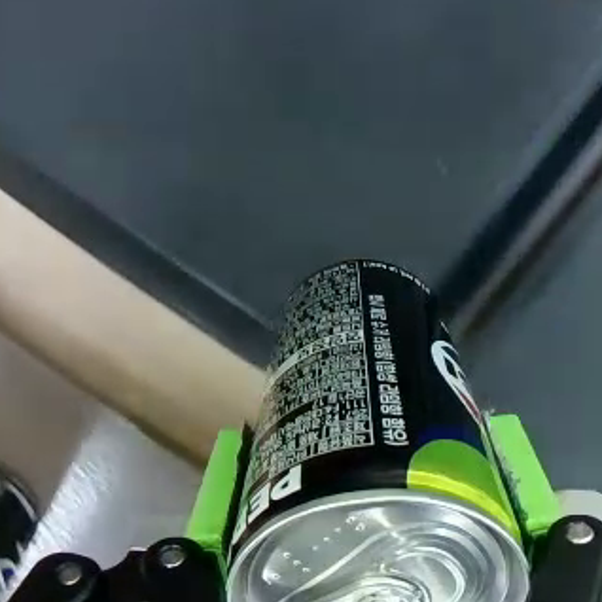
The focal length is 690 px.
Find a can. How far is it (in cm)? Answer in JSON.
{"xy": [379, 565], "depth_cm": 9.8}
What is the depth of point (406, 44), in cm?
24.7
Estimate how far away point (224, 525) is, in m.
0.111
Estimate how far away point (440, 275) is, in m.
0.275
